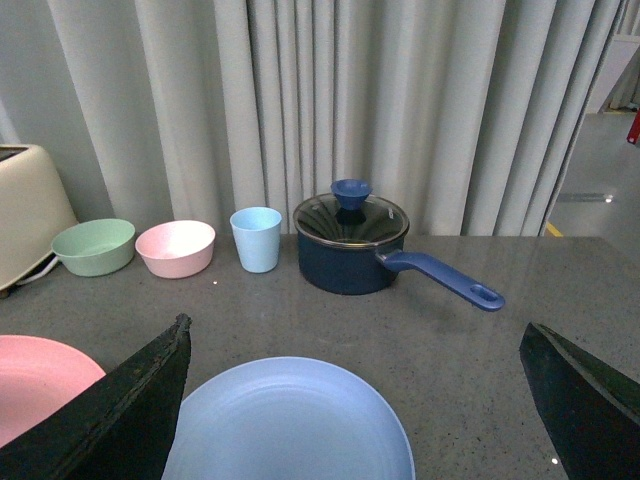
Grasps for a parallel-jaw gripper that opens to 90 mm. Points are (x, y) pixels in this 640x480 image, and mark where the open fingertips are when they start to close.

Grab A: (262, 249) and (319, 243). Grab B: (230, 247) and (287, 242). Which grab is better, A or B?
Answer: B

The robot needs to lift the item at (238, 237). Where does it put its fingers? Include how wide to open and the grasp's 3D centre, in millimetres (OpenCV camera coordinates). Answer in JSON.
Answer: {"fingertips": [[228, 246], [286, 244]], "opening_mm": 87, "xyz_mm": [-95, 0, 600]}

